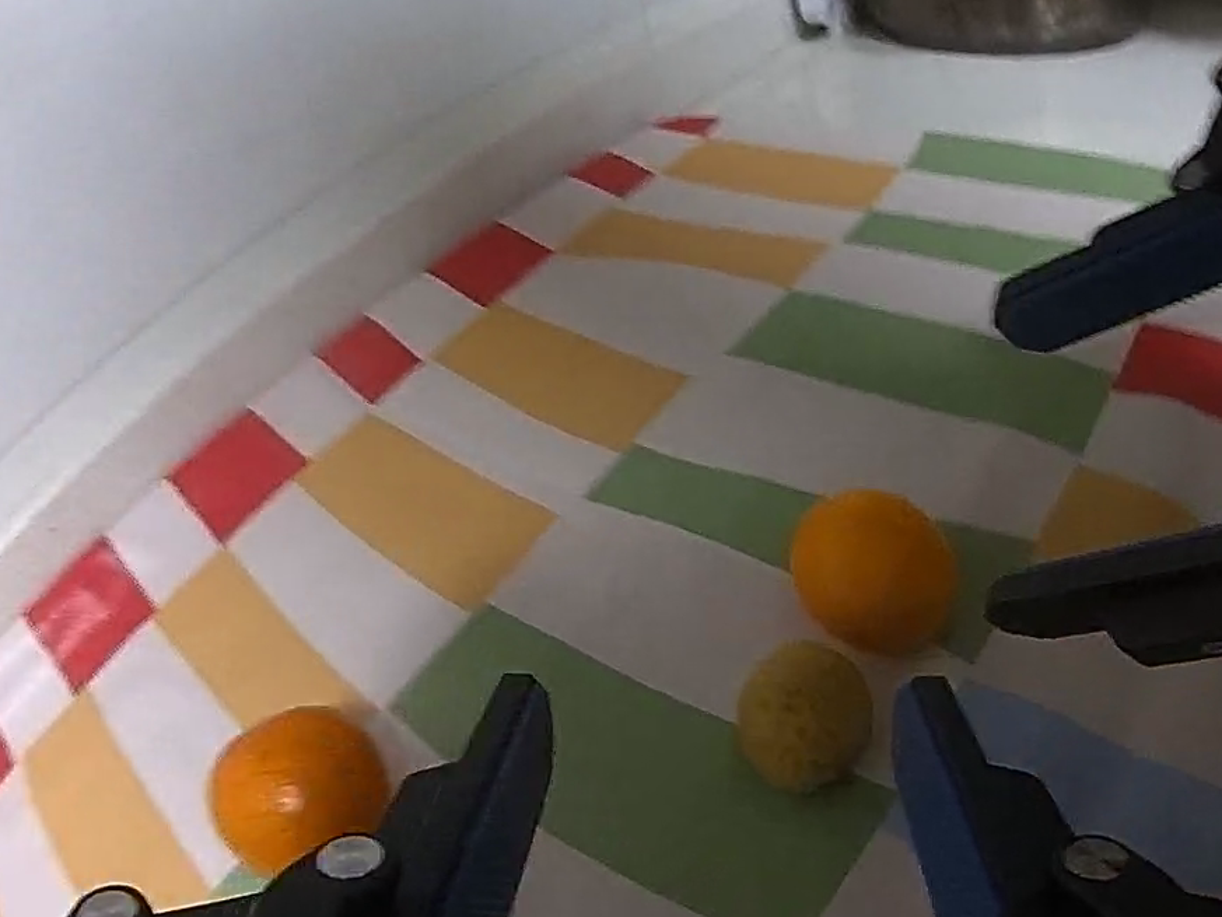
The real-world width of the orange fruit at x=874, y=564 is close to 35 mm.
The z-distance from the camera to the orange fruit at x=874, y=564 is 167 mm.
